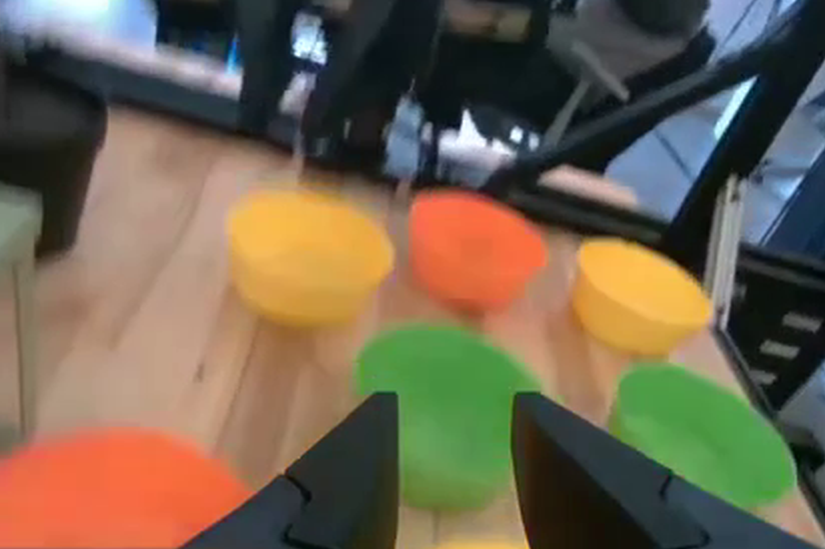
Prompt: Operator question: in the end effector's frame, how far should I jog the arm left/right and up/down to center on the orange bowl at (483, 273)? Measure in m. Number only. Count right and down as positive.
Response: [0.052, 0.086]

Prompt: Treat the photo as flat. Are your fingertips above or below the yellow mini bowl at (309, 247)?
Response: below

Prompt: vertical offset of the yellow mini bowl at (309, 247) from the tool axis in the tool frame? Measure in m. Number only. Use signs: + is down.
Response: 0.069

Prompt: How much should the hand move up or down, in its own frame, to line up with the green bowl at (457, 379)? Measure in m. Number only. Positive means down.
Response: 0.130

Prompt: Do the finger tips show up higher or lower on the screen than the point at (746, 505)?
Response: higher

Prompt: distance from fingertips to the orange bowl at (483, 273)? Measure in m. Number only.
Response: 0.396

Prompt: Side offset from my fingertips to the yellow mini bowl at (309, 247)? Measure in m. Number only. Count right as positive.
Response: -0.083

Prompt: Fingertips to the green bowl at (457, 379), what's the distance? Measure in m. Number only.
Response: 0.318

